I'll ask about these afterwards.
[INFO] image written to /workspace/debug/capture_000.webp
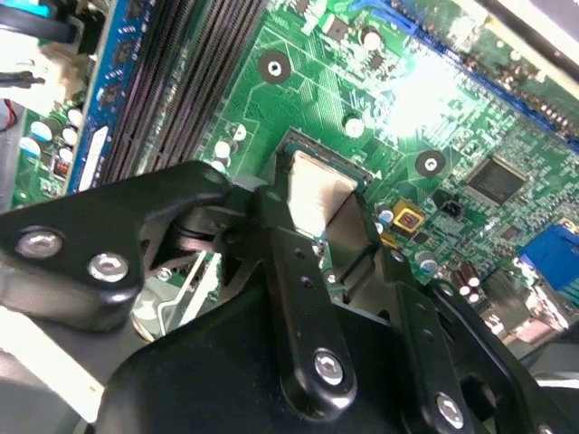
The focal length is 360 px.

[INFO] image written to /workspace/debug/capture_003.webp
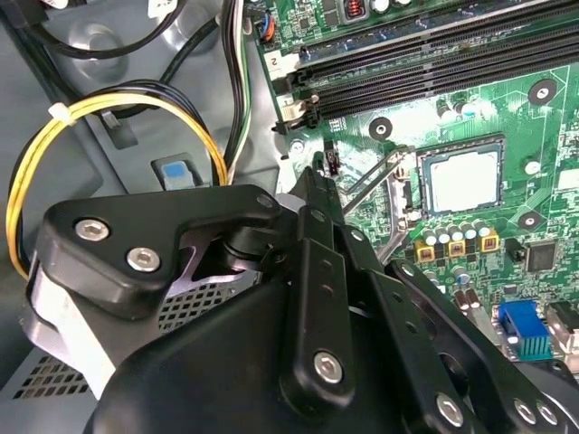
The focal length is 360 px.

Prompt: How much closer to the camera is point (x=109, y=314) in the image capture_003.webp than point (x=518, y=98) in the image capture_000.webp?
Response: 5.1 cm.

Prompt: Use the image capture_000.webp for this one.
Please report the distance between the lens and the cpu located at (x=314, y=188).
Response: Approx. 15.0 cm.

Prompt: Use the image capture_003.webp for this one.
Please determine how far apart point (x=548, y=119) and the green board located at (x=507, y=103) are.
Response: Approx. 2.3 cm.

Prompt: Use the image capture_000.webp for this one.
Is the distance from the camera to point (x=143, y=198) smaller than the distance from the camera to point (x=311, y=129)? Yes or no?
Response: Yes.

